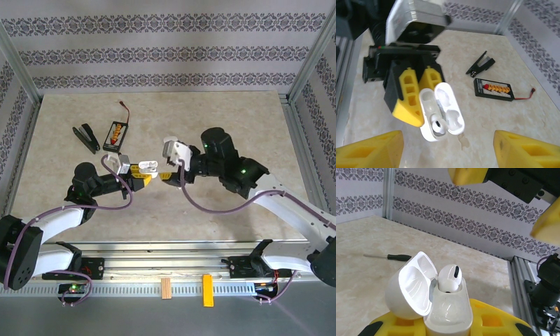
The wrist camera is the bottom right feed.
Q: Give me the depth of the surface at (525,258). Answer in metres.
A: Seen from the camera, the surface at (525,258) lies at a depth of 0.719 metres.
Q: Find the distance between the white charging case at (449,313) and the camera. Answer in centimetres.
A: The white charging case at (449,313) sits 6.5 centimetres from the camera.
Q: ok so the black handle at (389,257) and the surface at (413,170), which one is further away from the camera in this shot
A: From the camera's viewpoint, the farther of the black handle at (389,257) and the surface at (413,170) is the surface at (413,170).
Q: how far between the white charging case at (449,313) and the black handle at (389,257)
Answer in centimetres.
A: Measured in 3D, the distance from the white charging case at (449,313) to the black handle at (389,257) is 43.6 centimetres.
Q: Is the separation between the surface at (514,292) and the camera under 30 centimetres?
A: No.
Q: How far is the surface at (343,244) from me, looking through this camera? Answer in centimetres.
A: The surface at (343,244) lies at roughly 48.1 centimetres from the camera.
